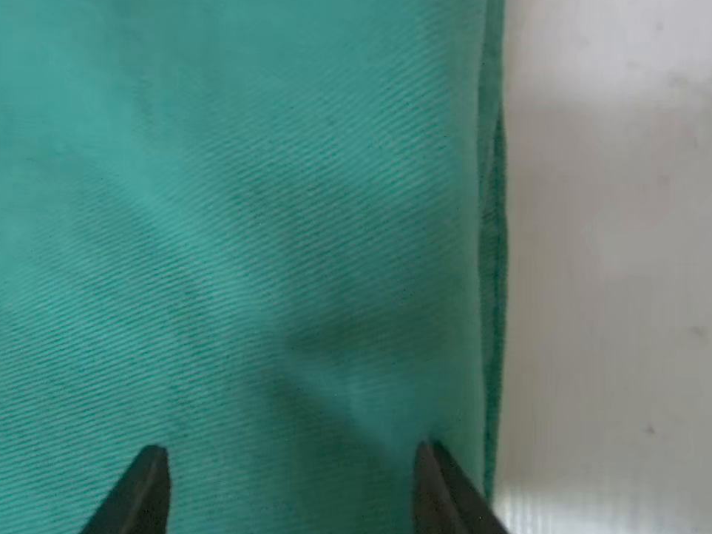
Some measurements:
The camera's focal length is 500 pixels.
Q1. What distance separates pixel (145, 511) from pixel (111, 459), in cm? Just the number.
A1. 4.4

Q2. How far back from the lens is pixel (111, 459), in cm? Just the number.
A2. 11.7

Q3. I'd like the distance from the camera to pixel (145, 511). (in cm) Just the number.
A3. 8.0

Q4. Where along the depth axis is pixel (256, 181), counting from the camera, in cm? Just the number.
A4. 10.2

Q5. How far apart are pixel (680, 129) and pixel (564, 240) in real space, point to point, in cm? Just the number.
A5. 3.5

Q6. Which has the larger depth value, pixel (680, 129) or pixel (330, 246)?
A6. pixel (680, 129)

